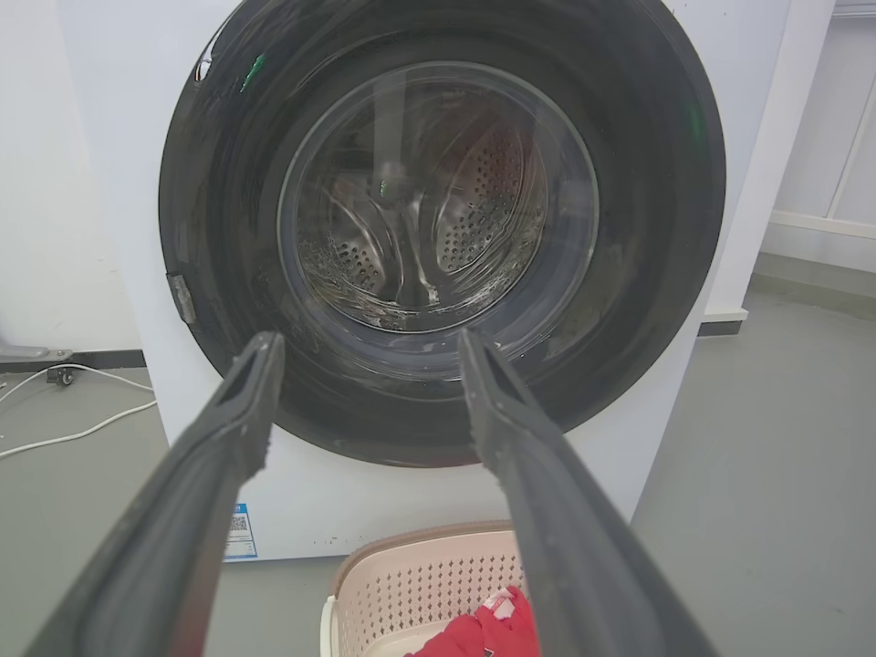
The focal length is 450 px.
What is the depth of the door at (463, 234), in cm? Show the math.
Real span ≈ 48.3 cm
Opposite edges: (161, 234), (717, 234)
Span in the image = 717 - 161 = 556 px
Distance = focal length * real span / span in the image = 450 * 48.3 / 556 = 39.1 cm
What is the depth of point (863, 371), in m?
1.027
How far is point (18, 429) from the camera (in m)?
0.939
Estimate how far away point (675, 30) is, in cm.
31.7
